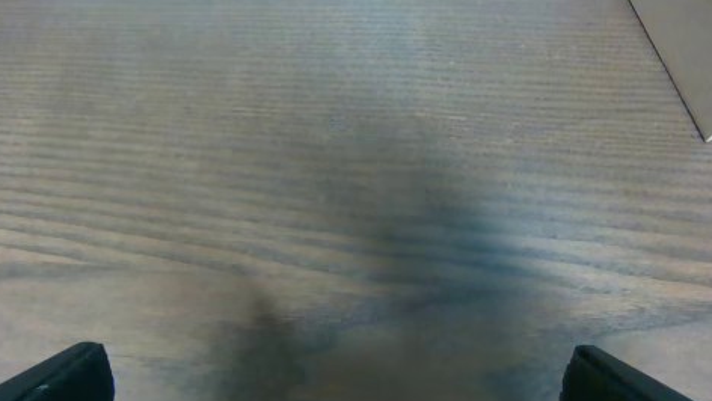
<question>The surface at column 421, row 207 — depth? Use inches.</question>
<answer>7.9</answer>
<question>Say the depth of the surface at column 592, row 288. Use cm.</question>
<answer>18.3</answer>
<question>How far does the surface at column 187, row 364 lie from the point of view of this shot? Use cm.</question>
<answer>17.6</answer>
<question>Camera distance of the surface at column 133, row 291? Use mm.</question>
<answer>190</answer>
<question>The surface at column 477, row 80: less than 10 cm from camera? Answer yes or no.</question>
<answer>no</answer>
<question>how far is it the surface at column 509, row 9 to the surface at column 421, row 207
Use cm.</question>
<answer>12.1</answer>
